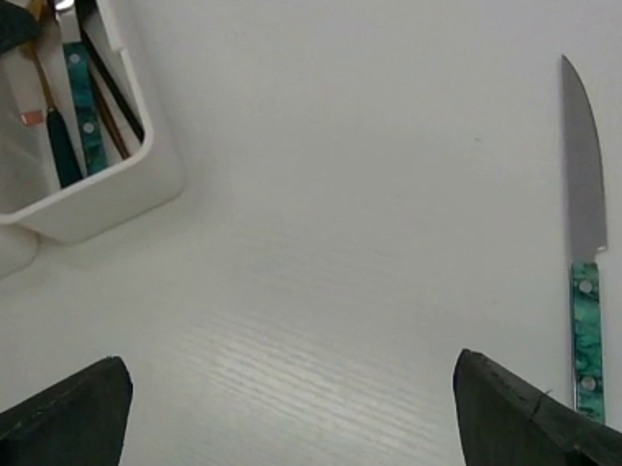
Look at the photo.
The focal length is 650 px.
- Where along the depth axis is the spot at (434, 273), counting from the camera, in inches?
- roughly 12.9 in
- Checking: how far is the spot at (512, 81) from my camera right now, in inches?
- roughly 14.2 in
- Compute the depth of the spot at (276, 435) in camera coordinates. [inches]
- roughly 12.4 in
